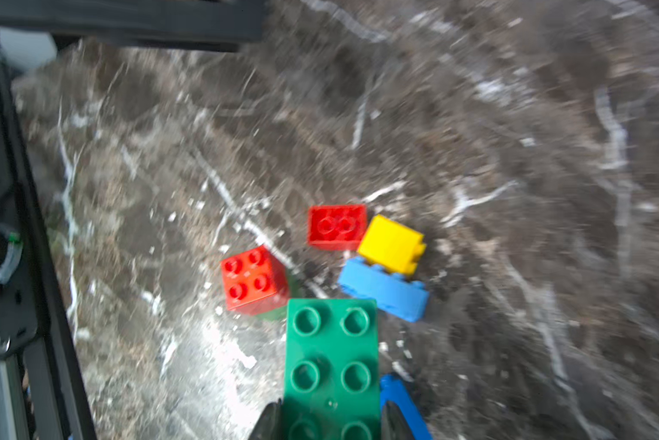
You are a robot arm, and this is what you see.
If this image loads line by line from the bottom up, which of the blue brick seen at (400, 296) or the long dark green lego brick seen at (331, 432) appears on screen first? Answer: the long dark green lego brick
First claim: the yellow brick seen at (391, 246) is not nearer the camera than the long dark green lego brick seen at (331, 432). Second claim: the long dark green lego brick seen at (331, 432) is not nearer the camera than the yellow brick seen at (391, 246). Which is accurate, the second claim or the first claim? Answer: the first claim
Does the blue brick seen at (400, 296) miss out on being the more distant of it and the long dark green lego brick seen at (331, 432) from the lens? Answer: no
